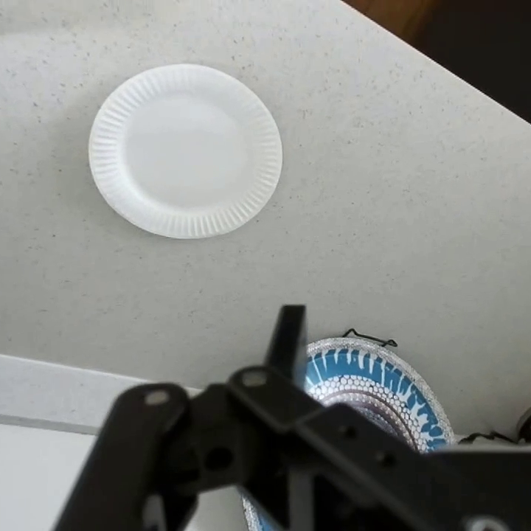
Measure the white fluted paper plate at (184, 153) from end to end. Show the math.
Physical size ≈ 22.3 cm
Endpoints: (89, 151), (281, 151)
Size in pixels = 281 - 89 = 192 px
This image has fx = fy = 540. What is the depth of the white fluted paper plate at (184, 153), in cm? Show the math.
Distance from the camera = focal length × physical size / size in pixels = 540 × 22.3 / 192 = 62.7 cm
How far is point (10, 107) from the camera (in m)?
0.585
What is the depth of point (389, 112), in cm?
71.0
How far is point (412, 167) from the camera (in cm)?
76.8
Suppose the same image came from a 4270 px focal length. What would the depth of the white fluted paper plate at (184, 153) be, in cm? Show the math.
Distance from the camera = focal length × physical size / size in pixels = 4270 × 22.3 / 192 = 495.9 cm
